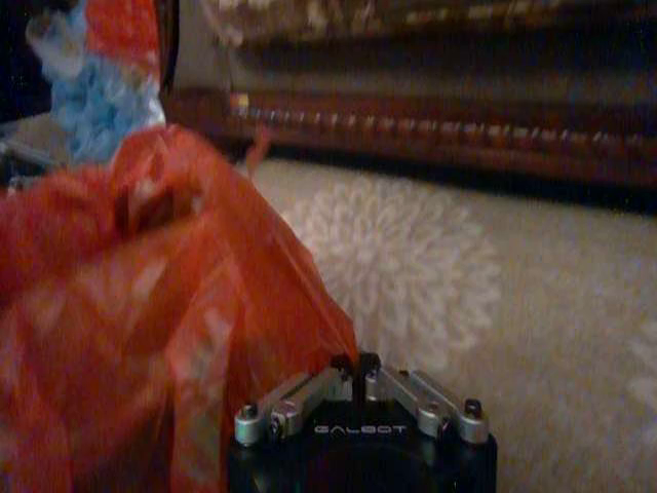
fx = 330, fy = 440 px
Next: the point at column 218, row 74 or the point at column 537, row 230, which is closer to the camera? Reply in plain English. Out of the point at column 218, row 74 and the point at column 537, row 230, closest to the camera is the point at column 537, row 230.
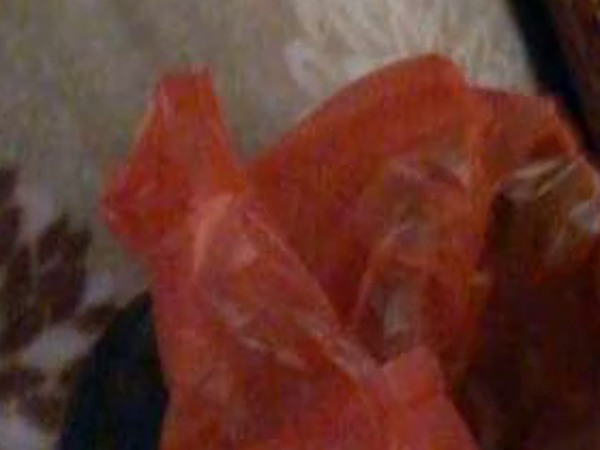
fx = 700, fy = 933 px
Next: the point at column 575, row 283 or the point at column 110, row 46, which is closer to the camera? Reply in plain English. Out of the point at column 575, row 283 and the point at column 110, row 46, closest to the camera is the point at column 575, row 283.
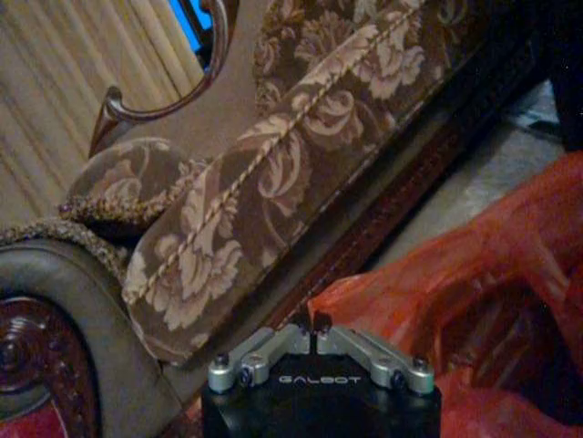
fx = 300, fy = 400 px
Next: the point at column 197, row 120 or the point at column 158, row 406, which is closer to the camera? Reply in plain English. Out of the point at column 197, row 120 and the point at column 158, row 406, closest to the camera is the point at column 158, row 406.
